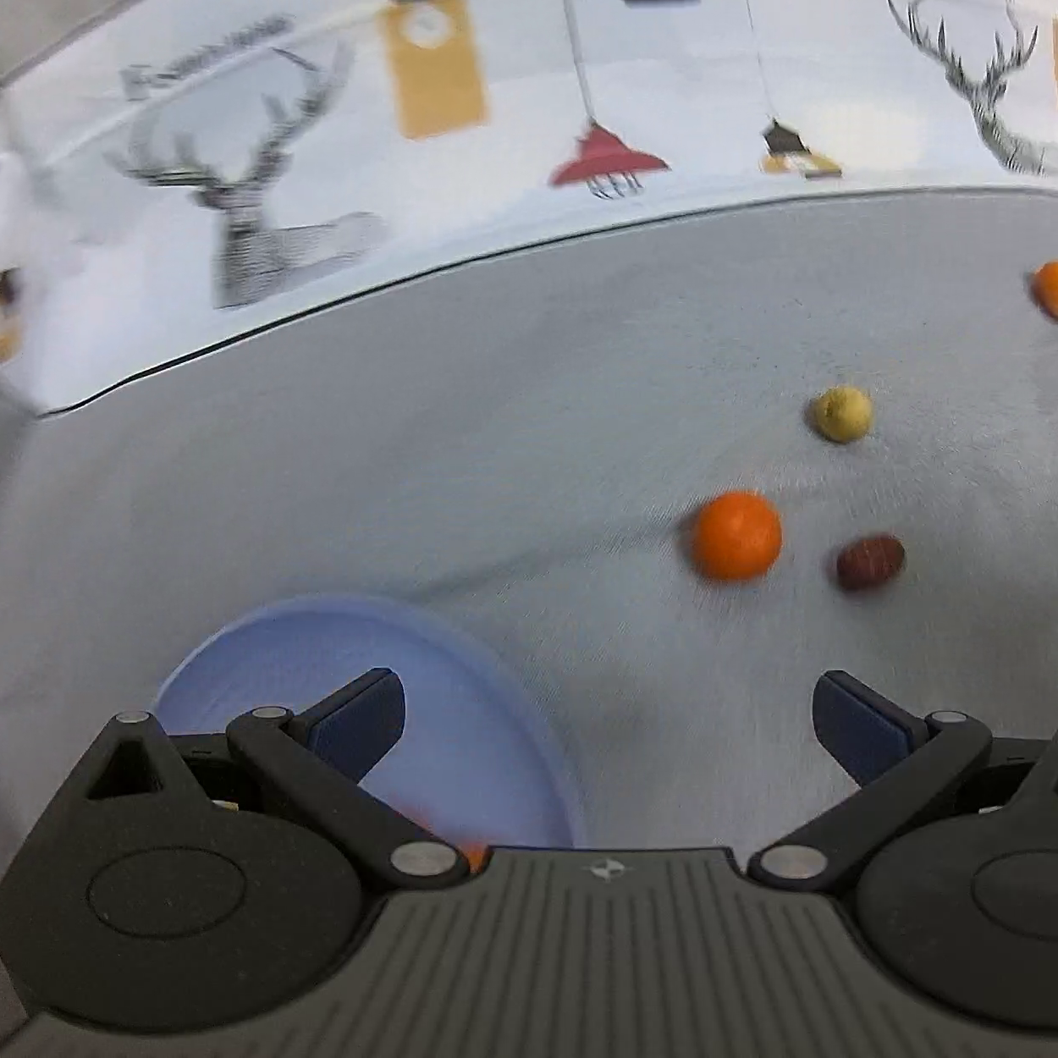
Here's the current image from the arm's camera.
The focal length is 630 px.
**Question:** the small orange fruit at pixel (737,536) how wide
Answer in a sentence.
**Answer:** The small orange fruit at pixel (737,536) measures 0.035 meters across.

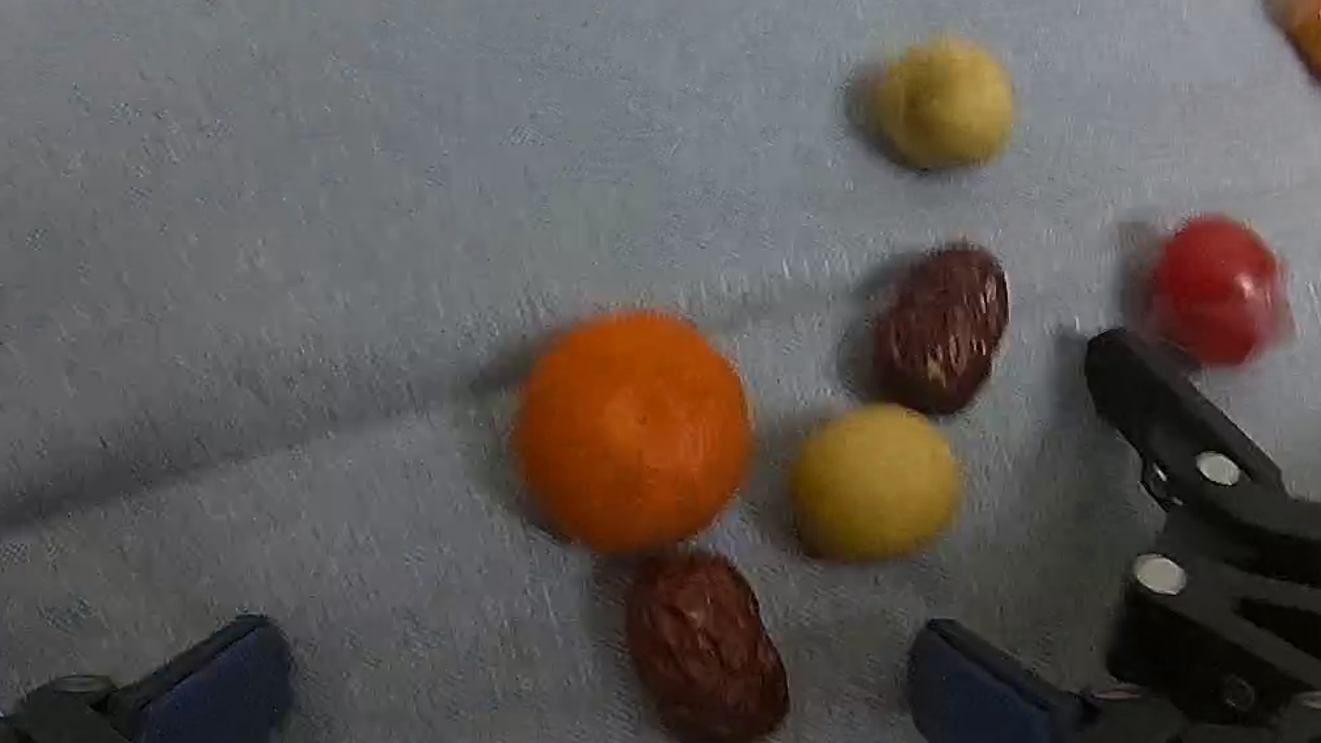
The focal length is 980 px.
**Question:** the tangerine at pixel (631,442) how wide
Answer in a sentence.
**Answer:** The tangerine at pixel (631,442) measures 0.034 meters across.

